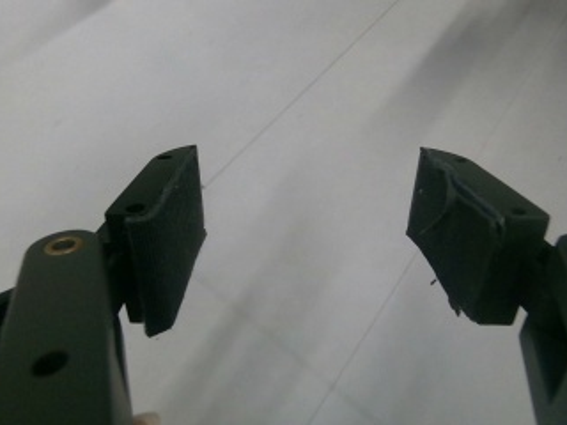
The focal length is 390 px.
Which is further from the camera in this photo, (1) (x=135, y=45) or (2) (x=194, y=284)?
(1) (x=135, y=45)

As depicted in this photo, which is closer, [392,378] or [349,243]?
[392,378]

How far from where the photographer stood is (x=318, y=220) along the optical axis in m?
0.170

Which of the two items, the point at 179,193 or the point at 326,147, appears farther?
the point at 326,147

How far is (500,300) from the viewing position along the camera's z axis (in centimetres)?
8.3

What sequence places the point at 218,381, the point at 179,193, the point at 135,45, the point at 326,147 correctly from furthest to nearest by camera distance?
the point at 135,45
the point at 326,147
the point at 218,381
the point at 179,193

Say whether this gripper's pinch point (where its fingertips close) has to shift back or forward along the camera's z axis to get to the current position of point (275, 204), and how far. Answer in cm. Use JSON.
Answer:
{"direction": "forward", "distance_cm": 6.5}

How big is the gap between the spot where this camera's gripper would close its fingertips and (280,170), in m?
0.074

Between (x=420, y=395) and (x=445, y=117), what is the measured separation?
0.136m

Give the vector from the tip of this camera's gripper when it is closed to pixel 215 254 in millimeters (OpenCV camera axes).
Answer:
(-33, 22, 53)

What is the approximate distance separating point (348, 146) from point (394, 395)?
11.1cm

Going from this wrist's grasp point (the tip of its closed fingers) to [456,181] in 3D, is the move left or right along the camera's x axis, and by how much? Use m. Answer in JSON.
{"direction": "right", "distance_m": 0.037}

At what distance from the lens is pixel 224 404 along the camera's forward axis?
13.6 centimetres

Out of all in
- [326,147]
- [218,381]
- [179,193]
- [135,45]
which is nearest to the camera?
[179,193]

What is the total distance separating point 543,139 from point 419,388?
14.6 centimetres

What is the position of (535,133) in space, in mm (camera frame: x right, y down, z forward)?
(132, -41, 201)

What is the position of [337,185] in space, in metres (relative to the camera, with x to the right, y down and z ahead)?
(0.025, -0.013, 0.179)

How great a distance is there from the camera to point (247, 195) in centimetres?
17.3

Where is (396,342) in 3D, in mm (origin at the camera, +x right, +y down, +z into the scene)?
(43, 50, 148)

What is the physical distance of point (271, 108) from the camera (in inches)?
7.72

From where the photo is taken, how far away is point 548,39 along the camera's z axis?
0.236 metres

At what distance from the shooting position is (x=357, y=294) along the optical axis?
0.513 ft

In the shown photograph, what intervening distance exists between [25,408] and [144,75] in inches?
7.40

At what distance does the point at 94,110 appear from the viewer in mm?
190

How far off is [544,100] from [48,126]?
261mm

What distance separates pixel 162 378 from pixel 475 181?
0.398ft

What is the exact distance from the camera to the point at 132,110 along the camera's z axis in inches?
7.55
